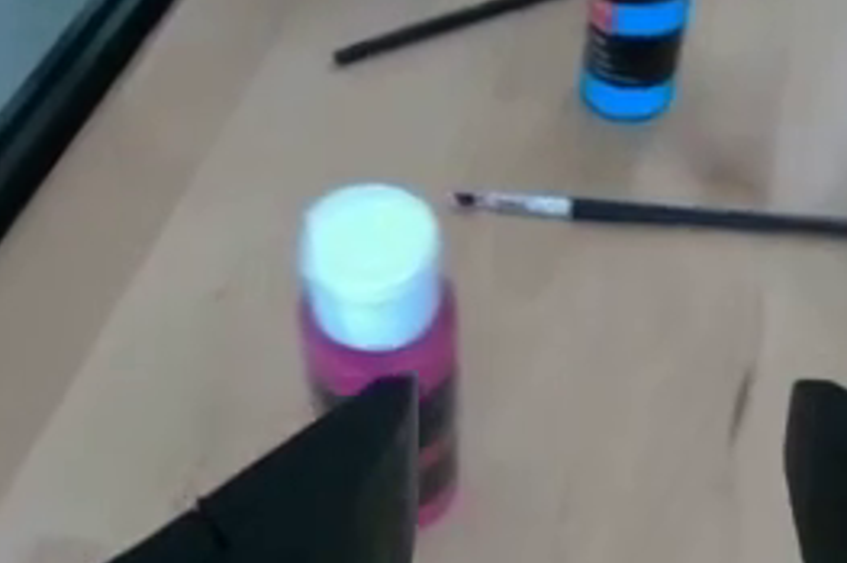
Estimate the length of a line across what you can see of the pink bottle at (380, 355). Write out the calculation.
True size: about 3.1 cm
Edge pixels: (304, 355), (455, 355)
Size in pixels = 455 - 304 = 151 px
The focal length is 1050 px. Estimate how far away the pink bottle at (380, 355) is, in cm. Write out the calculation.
Distance from the camera = focal length * true size / size in pixels = 1050 * 3.1 / 151 = 21.6 cm
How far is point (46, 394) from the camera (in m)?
0.29
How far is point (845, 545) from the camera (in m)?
0.09
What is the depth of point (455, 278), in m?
0.32
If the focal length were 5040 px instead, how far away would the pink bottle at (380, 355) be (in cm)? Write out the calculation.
Distance from the camera = focal length * true size / size in pixels = 5040 * 3.1 / 151 = 103.5 cm
